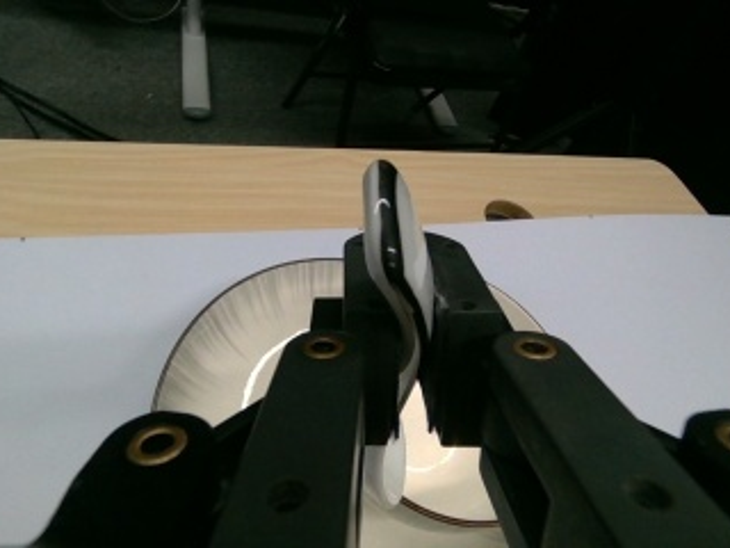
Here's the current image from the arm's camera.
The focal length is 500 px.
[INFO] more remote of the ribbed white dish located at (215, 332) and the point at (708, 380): The point at (708, 380).
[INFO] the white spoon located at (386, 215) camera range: 88 millimeters.
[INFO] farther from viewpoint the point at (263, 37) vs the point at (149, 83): The point at (263, 37).
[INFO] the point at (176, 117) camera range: 1273 millimeters.
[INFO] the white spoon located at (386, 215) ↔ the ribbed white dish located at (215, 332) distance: 178 millimeters.
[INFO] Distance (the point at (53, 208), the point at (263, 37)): 1463 millimeters.
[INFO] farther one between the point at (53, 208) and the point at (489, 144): The point at (489, 144).
